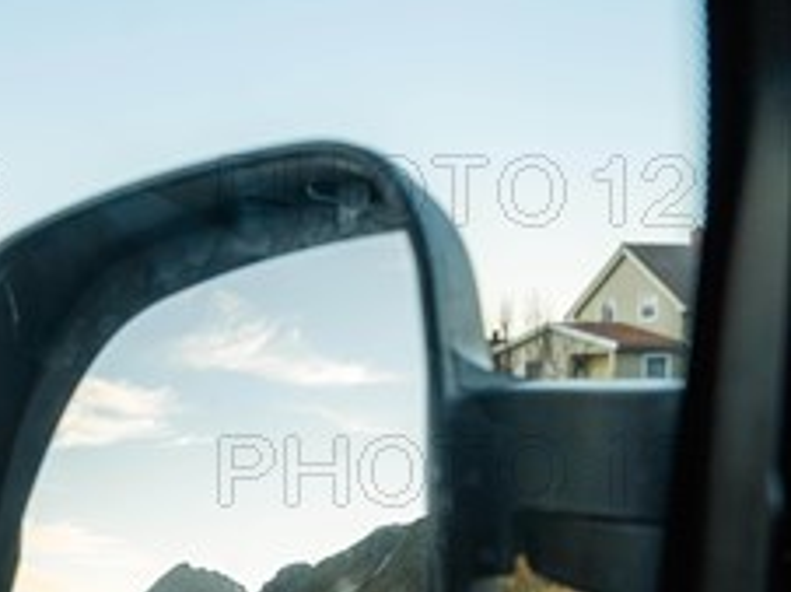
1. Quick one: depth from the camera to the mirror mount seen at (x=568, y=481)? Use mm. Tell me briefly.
Estimated at 874 millimetres.
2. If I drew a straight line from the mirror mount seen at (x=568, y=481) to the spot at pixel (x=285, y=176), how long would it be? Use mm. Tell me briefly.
It's about 140 millimetres.
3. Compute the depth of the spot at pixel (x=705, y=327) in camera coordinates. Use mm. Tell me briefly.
895 millimetres, roughly.
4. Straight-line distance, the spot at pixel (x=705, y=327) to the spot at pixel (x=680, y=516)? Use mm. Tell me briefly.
Approximately 62 millimetres.
